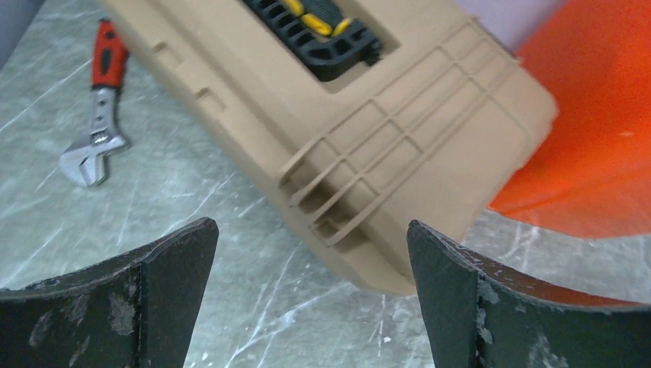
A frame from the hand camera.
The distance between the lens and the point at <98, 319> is 2.8 inches.
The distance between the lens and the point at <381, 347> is 15.3 inches.
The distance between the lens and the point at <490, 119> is 9.9 inches.
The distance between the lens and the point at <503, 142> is 9.8 inches.
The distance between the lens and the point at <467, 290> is 3.4 inches.
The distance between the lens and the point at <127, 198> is 14.8 inches.
